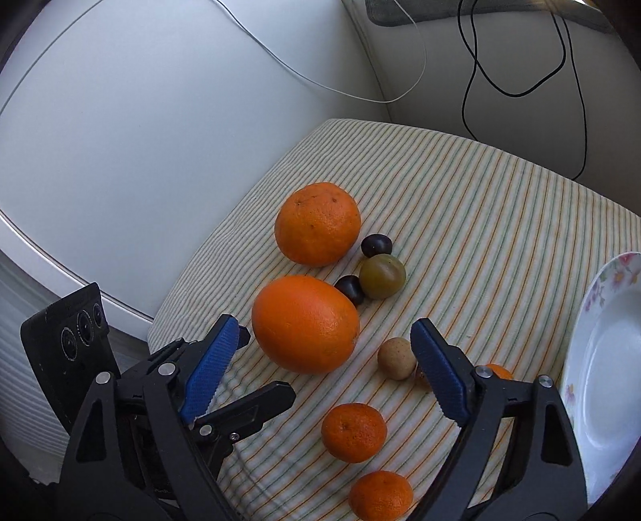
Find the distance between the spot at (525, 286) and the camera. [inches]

5 inches

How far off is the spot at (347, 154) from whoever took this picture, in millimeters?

291 millimeters

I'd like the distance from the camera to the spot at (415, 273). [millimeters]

178 millimeters

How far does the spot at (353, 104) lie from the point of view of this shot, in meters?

0.41 meters

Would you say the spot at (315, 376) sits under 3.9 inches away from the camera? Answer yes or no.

no

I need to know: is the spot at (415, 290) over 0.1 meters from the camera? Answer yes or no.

yes

